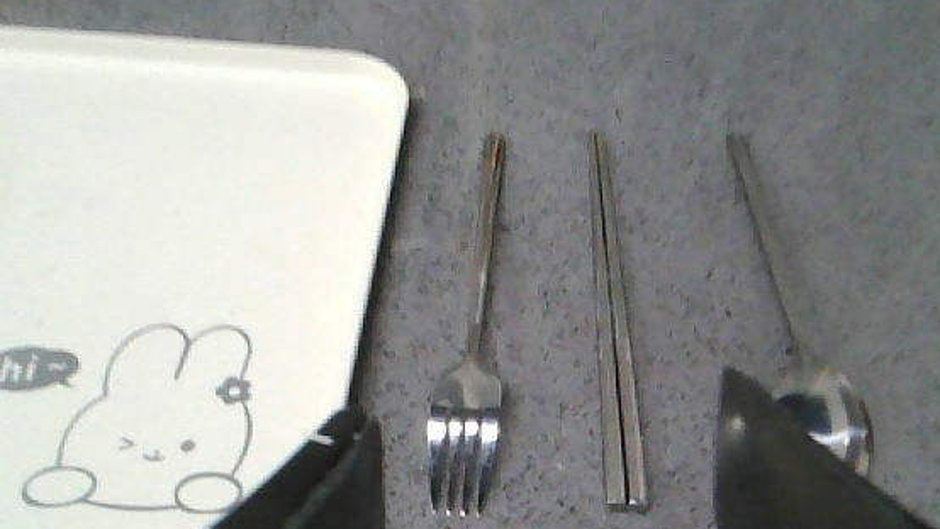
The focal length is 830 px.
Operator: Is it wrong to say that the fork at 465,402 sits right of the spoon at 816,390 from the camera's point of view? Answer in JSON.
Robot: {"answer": "yes"}
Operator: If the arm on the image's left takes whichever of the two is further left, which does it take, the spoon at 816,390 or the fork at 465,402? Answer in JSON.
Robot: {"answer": "the fork"}
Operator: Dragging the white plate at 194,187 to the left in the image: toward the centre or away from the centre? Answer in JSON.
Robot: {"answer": "away from the centre"}
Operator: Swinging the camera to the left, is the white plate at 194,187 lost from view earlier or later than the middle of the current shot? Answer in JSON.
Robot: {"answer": "later"}
